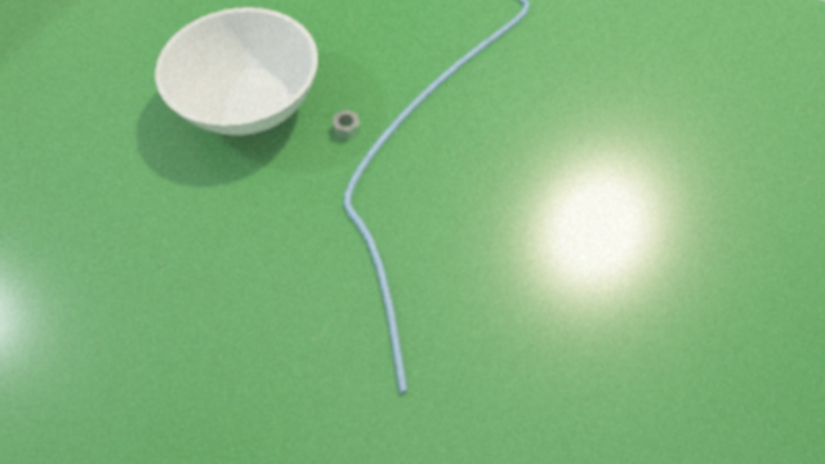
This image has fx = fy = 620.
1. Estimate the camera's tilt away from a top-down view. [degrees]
29 deg.
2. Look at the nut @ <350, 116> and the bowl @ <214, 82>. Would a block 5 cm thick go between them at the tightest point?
Nope.
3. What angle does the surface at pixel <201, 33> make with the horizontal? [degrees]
71 deg.
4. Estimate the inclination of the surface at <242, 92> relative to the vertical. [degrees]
90 deg.
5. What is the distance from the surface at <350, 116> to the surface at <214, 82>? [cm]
12 cm.
